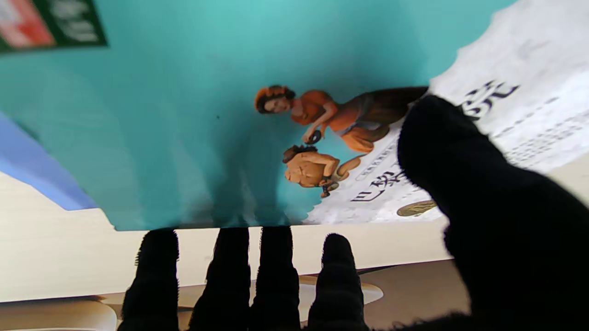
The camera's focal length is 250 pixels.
What margin of depth does the surface at (60, 276) have over the surface at (60, 227)? Report lengths in mm.

By about 69 millimetres.

What margin of depth does the surface at (83, 312) have over the surface at (28, 259)? Report lengths in mm.

By about 129 millimetres.

What margin of depth does the surface at (95, 310) have over the surface at (116, 249)? Report lengths in mm.

By about 136 millimetres.

